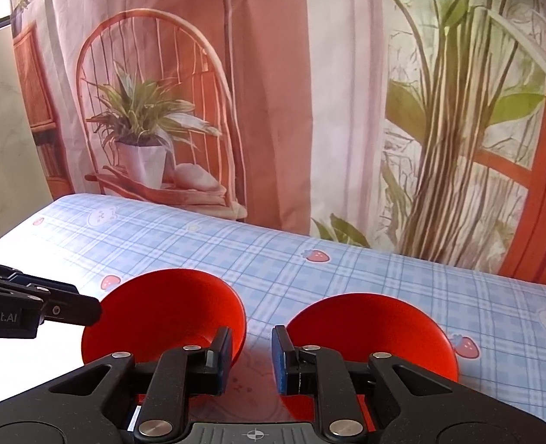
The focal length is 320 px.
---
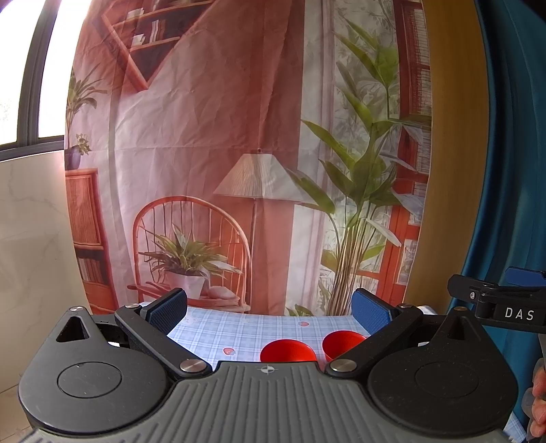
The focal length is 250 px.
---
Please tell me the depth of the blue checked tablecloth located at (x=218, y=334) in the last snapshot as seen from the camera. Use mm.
It's 571 mm away.

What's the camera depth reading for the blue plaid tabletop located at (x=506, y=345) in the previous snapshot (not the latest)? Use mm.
About 226 mm from the camera.

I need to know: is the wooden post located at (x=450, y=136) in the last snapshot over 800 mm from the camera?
No

